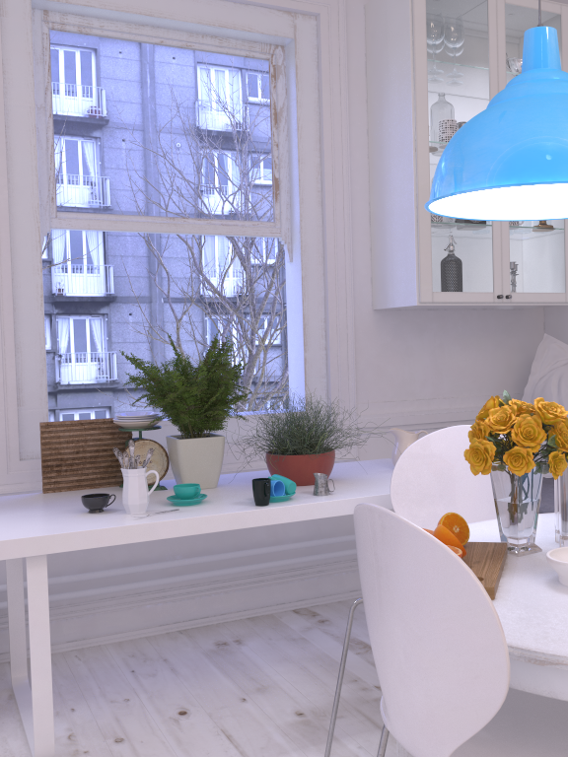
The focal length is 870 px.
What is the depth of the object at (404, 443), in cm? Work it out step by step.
Opposite edges: (392, 463), (425, 431)
Real size ≈ 17.1 cm
Apparent size = sqrt((425 - 392)^2 + (463 - 431)^2) = 46 px
Depth = focal length * real size / apparent size = 870 * 17.1 / 46 = 323.4 cm
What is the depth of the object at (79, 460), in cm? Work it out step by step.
Opposite edges: (40, 438), (130, 438)
Real size ≈ 30.6 cm
Apparent size = 130 - 40 = 90 px
Depth = focal length * real size / apparent size = 870 * 30.6 / 90 = 295.8 cm
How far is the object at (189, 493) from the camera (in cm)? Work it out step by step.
Opposite edges: (166, 498), (207, 495)
Real size ≈ 12.3 cm
Apparent size = sqrt((207 - 166)^2 + (498 - 495)^2) = 41 px
Depth = focal length * real size / apparent size = 870 * 12.3 / 41 = 261.0 cm
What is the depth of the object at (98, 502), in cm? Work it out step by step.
Opposite edges: (81, 500), (116, 498)
Real size ≈ 10.1 cm
Apparent size = sqrt((116 - 81)^2 + (500 - 498)^2) = 35 px
Depth = focal length * real size / apparent size = 870 * 10.1 / 35 = 251.1 cm
